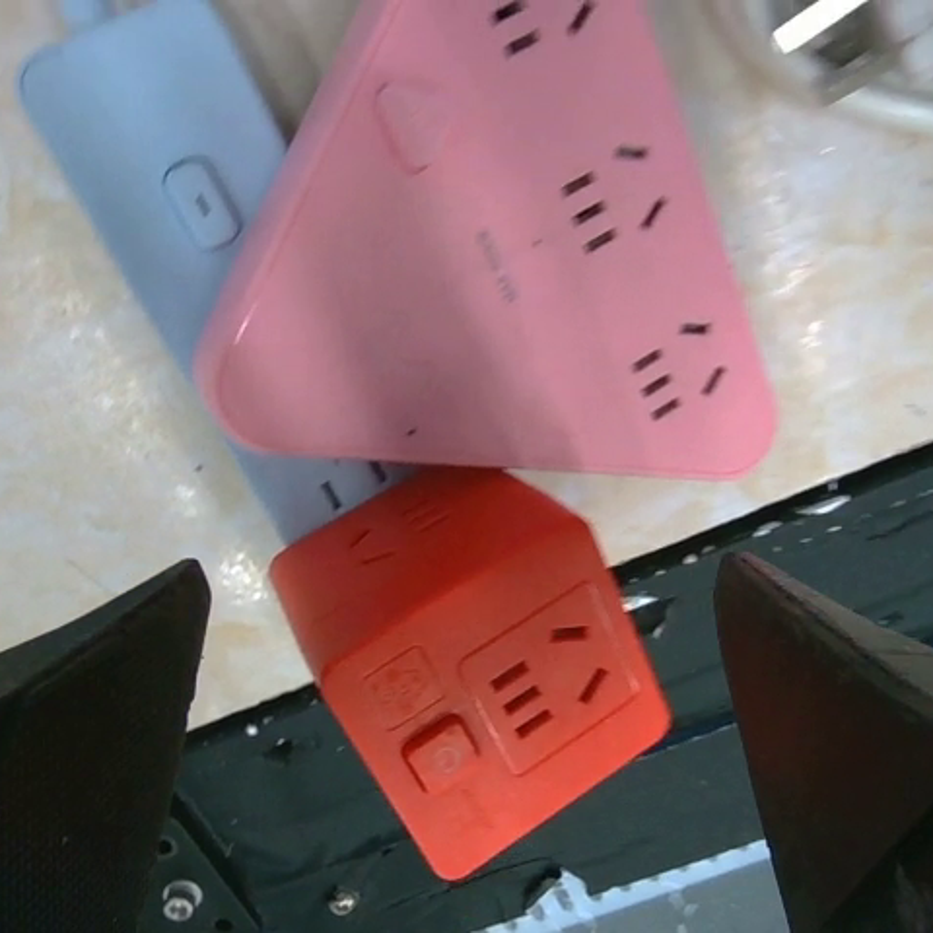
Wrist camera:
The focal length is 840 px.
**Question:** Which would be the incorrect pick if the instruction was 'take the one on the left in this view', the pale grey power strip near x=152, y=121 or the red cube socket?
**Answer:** The red cube socket.

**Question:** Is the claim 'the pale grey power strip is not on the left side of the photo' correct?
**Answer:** No.

